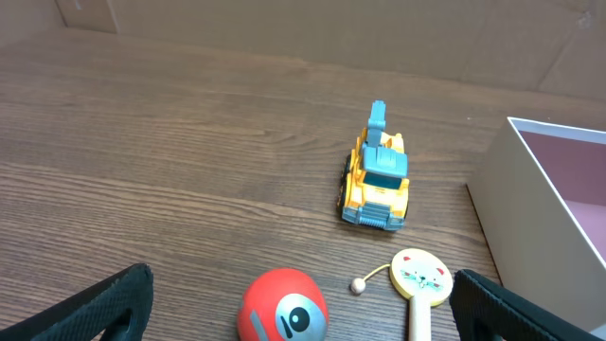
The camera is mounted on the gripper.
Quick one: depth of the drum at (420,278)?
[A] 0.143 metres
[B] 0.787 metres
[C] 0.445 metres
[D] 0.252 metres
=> [D] 0.252 metres
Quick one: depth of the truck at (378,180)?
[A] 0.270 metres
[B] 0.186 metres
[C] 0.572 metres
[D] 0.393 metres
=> [A] 0.270 metres
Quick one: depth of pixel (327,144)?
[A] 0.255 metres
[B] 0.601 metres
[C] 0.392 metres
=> [C] 0.392 metres
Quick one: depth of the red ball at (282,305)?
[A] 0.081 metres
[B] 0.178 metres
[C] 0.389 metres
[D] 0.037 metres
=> [B] 0.178 metres
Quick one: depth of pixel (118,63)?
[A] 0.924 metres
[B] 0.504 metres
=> [B] 0.504 metres
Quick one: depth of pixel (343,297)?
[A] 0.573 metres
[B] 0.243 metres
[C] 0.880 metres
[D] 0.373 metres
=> [B] 0.243 metres
